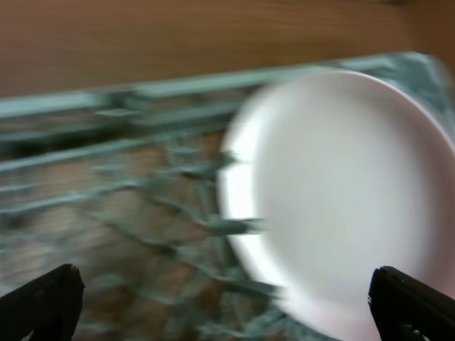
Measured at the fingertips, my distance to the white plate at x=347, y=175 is 10in.
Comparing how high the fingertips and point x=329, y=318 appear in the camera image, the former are higher.
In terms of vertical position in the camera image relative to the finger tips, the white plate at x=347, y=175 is further up.
